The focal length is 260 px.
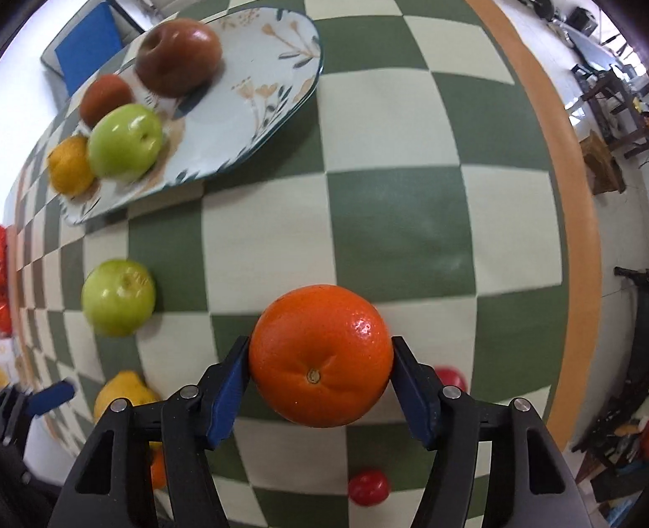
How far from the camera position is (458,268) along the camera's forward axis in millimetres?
127

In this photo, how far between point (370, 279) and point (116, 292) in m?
0.148

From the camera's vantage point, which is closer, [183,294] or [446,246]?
[446,246]

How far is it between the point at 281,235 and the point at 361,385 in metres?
0.090

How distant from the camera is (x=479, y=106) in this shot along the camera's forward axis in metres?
0.123

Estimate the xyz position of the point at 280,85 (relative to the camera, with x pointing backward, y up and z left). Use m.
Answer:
(-0.130, 0.111, 0.026)

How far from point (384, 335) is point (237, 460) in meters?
0.160

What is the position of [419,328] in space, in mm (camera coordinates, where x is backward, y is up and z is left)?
(-130, -34, -52)

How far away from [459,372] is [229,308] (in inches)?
5.57

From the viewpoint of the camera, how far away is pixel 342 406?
8.2 cm

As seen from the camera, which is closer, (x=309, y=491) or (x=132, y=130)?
(x=132, y=130)

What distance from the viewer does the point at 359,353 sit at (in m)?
0.085

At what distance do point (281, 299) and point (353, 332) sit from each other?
32 millimetres

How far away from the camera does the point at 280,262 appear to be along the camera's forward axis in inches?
5.52

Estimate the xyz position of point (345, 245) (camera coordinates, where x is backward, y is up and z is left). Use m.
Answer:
(-0.136, 0.010, -0.011)

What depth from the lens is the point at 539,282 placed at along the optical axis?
118mm

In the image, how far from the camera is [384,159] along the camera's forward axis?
133 mm

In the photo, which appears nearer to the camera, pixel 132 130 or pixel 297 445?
pixel 132 130

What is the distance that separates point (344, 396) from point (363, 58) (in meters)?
0.196

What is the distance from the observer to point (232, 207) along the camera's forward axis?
0.144m

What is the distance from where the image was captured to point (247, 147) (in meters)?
0.117
